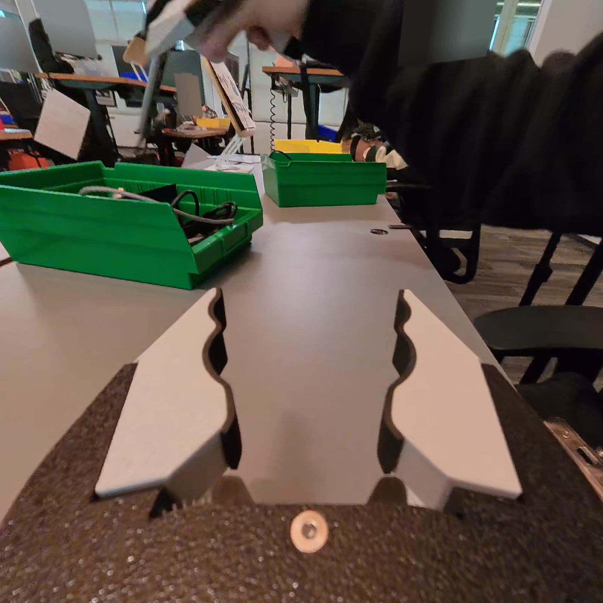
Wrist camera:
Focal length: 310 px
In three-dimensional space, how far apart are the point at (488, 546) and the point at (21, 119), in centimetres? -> ~452.2 centimetres
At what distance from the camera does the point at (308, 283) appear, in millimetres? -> It's 400 millimetres away.
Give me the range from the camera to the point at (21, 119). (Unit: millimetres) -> 3187 millimetres or so.
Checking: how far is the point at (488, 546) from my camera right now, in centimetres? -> About 4.5 centimetres.
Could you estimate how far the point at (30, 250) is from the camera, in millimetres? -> About 403 millimetres.
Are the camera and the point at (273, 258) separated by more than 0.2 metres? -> yes
